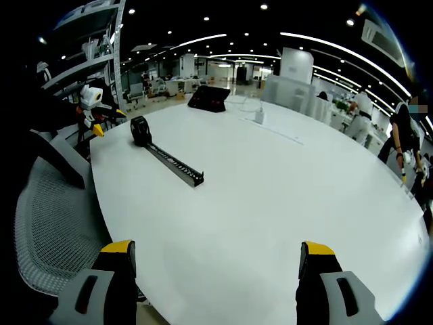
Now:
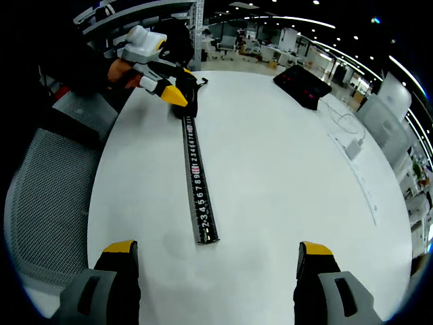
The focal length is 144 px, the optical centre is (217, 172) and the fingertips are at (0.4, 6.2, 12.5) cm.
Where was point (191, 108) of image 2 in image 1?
[143, 137]
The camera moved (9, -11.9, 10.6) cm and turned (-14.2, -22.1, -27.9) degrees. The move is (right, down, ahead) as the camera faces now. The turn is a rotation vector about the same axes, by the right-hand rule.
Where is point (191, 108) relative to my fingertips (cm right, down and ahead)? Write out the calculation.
Match in image 1: (143, 137)
Lens distortion: too large to triangulate
Estimated depth: about 27.6 cm
Right of the camera: about -5.6 cm
Down from the camera: about -13.5 cm
From the fingertips = (right, down, depth) - fingertips = (-5.6, -13.5, 27.6) - (0.4, 6.2, 12.5) = (-6.0, -19.7, 15.1) cm
Would the fingertips close on that exact spot? no
